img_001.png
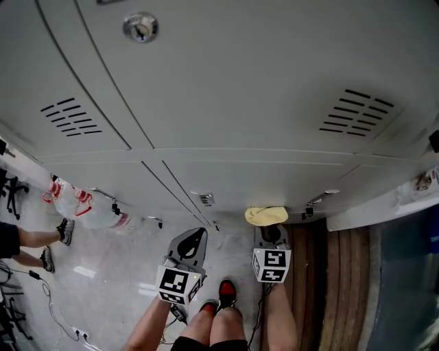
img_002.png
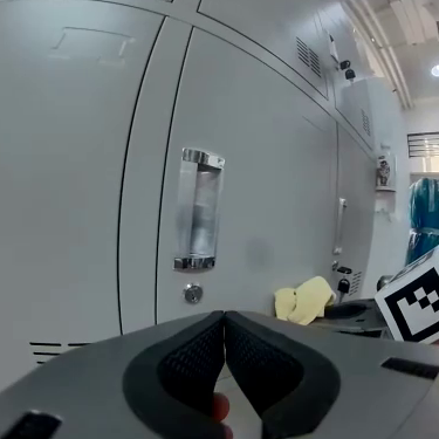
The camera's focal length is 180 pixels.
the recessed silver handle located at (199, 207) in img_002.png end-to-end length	4 inches
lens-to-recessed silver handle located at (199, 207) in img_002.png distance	6 inches
